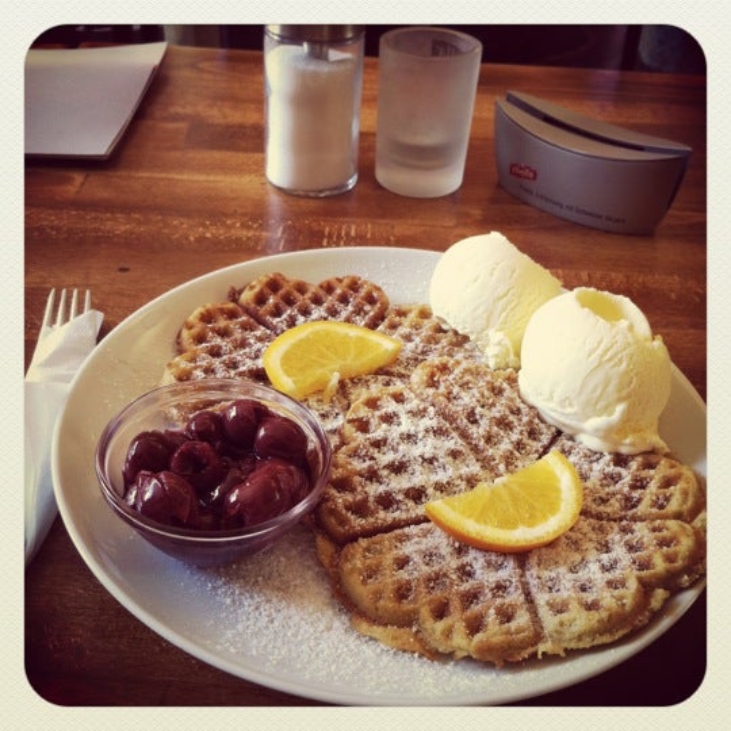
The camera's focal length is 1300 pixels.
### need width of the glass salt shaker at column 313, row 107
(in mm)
58 millimetres

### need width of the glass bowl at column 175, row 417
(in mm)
105 millimetres

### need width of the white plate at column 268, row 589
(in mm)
259 millimetres

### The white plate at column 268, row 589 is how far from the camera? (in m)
0.568 metres

